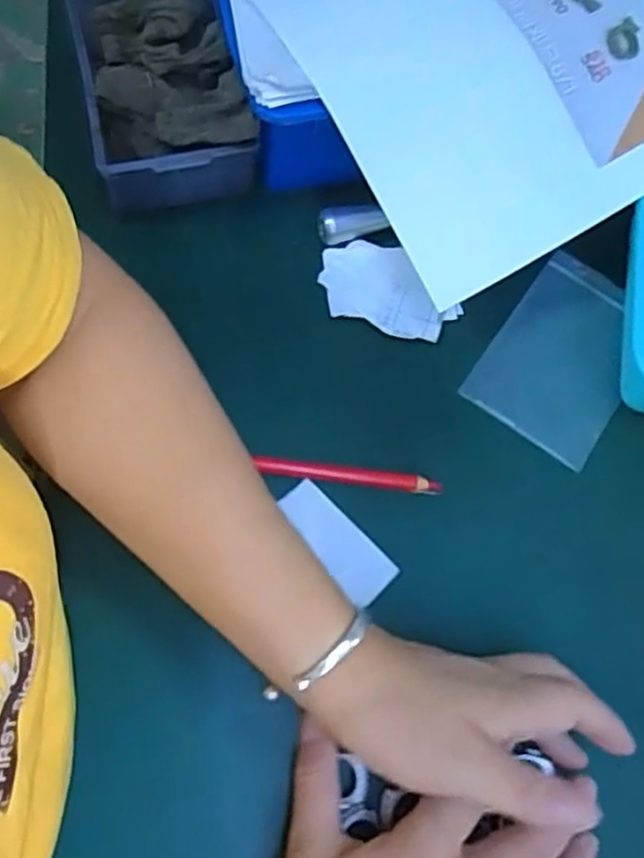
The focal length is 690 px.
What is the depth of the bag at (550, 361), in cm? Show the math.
Edges: (615, 286), (515, 433)
Physical span ≈ 10.7 cm
Span in pixels = sqrt((615 - 515)^2 + (433 - 286)^2) = 178 px
Distance = focal length * physical span / span in pixels = 690 * 10.7 / 178 = 41.5 cm
